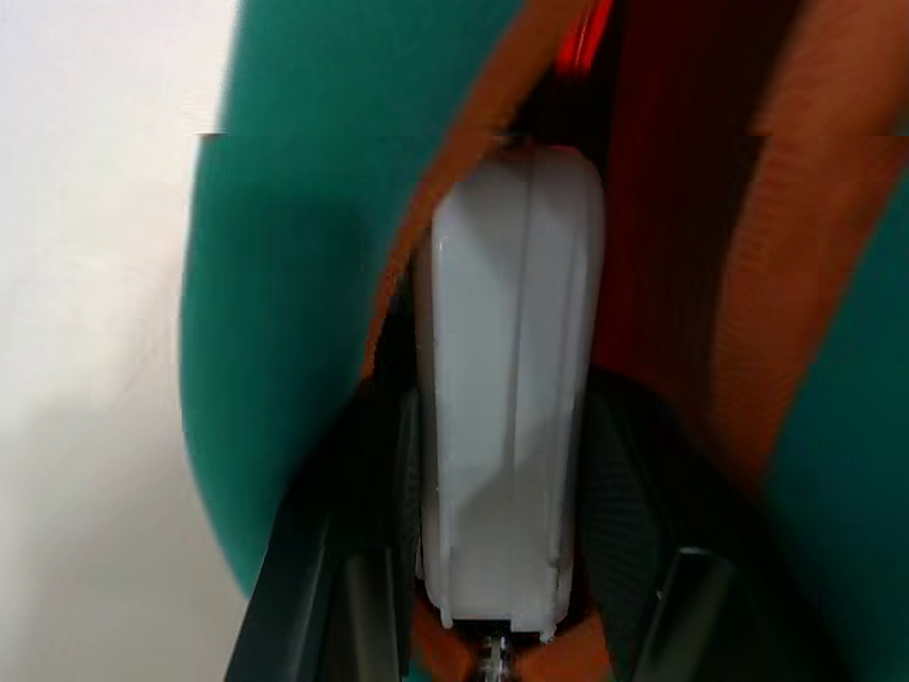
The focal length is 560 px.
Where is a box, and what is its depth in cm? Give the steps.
Position in the image: (507, 382)
Edge pixels: (425, 383), (582, 398)
Size in pixels = √((582 - 425)² + (398 - 383)²) = 158 px
Physical size ≈ 2.1 cm
Distance = focal length × physical size / size in pixels = 560 × 2.1 / 158 = 7.4 cm
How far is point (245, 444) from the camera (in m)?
0.07
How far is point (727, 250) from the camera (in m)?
0.07
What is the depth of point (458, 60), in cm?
5.6
